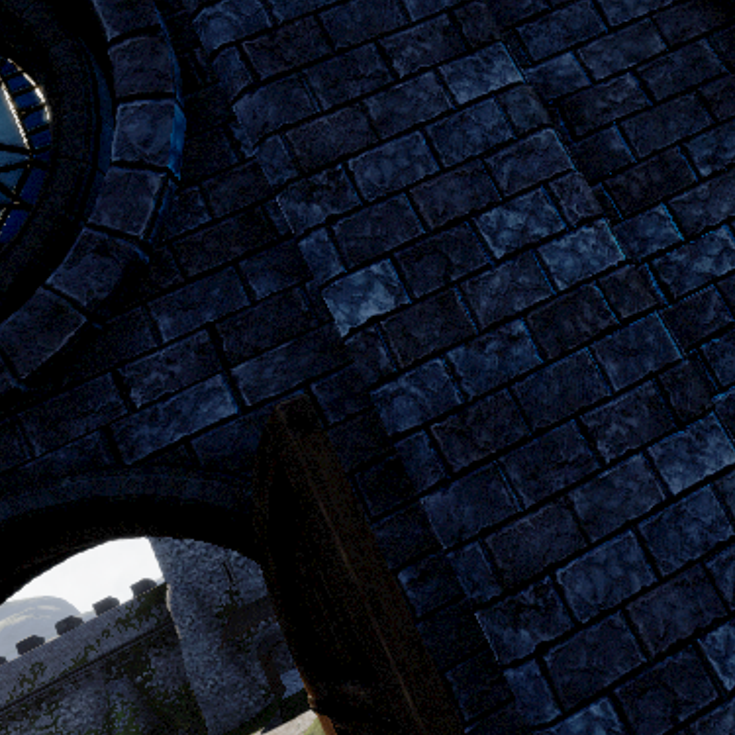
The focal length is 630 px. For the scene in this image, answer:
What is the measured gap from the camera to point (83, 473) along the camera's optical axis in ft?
7.89

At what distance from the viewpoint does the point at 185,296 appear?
2.52 metres

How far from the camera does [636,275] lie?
201 cm

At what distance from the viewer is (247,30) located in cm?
223

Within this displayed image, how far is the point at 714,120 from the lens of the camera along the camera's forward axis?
91.8 inches

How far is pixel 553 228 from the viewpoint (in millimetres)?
2033

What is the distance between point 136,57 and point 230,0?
1.70 feet

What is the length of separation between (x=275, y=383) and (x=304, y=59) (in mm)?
1169

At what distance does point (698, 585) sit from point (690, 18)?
7.38 ft

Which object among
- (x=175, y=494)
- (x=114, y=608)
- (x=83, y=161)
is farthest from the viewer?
(x=114, y=608)

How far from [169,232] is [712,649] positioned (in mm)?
2389

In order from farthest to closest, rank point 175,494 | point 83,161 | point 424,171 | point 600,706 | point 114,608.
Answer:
1. point 114,608
2. point 83,161
3. point 175,494
4. point 424,171
5. point 600,706

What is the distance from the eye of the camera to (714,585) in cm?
183

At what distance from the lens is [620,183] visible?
7.65 ft

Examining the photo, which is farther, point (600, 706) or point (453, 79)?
point (453, 79)

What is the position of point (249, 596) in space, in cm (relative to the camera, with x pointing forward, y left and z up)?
(4548, 760, -1547)

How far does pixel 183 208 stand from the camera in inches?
101

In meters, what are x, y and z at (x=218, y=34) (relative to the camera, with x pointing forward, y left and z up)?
(2.24, 0.51, 1.18)

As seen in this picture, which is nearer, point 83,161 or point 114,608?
point 83,161

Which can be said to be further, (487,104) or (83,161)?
(83,161)

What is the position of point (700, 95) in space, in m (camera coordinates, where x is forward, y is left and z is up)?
(2.35, -1.37, 1.13)

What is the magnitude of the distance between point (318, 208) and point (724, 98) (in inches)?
68.4

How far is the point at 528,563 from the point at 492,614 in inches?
7.1
